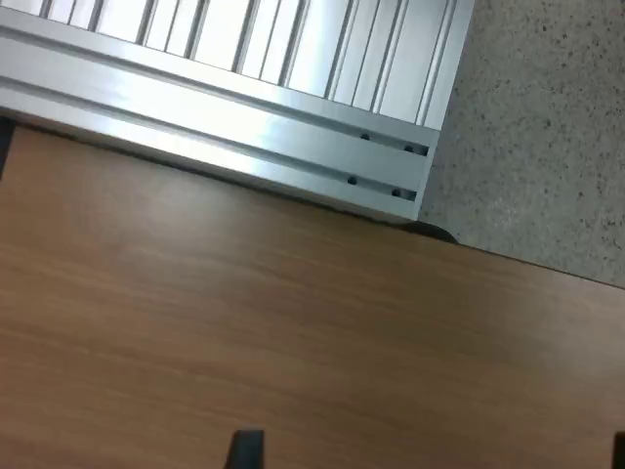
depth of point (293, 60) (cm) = 38.9
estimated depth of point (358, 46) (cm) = 39.2
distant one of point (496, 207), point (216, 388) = point (496, 207)
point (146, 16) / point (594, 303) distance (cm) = 37.3
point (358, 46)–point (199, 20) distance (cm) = 10.4
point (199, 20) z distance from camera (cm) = 38.8
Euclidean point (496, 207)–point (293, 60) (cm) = 90.3
